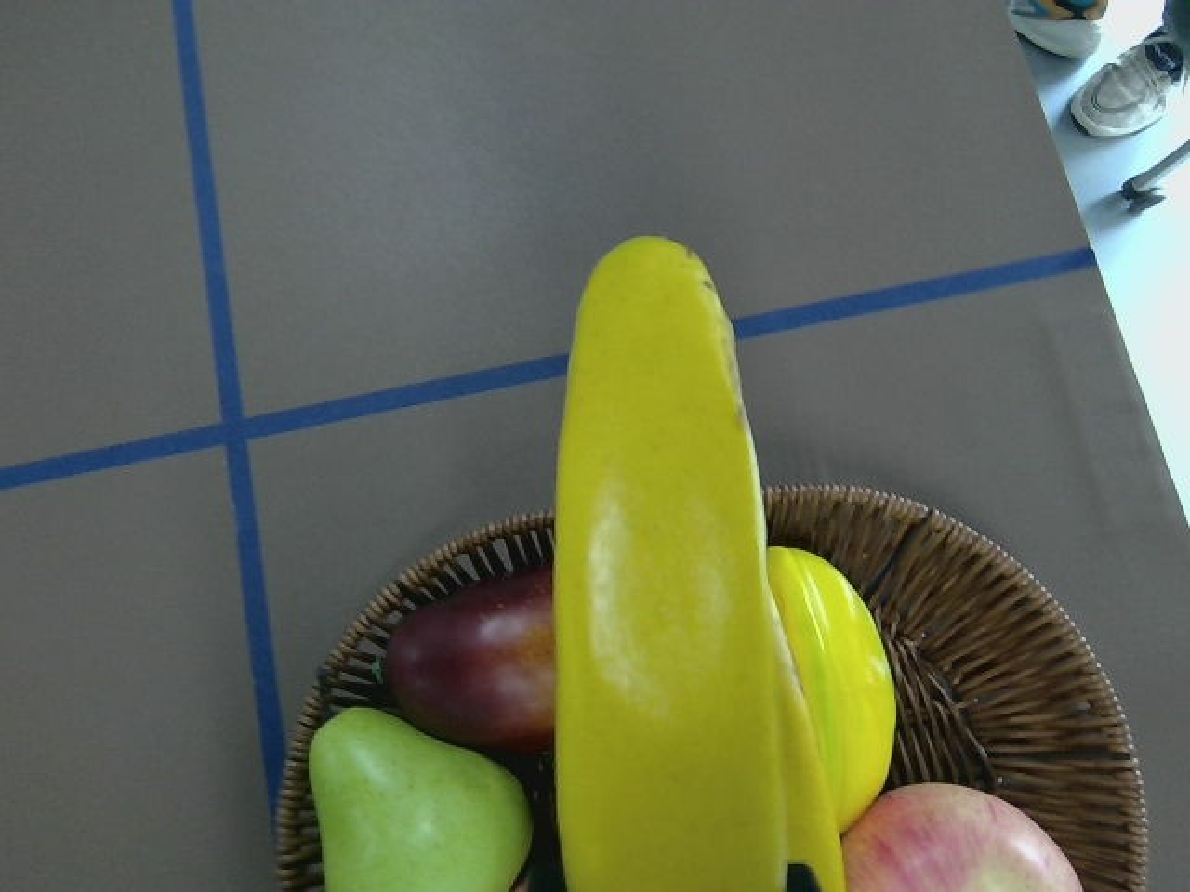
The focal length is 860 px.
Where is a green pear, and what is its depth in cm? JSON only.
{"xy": [419, 813], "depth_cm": 28.9}
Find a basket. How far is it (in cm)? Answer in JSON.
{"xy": [1010, 714], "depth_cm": 34.6}
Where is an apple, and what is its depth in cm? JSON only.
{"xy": [926, 837], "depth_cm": 28.0}
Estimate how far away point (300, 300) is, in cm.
40.7
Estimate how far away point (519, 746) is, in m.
0.311
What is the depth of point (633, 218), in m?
0.413
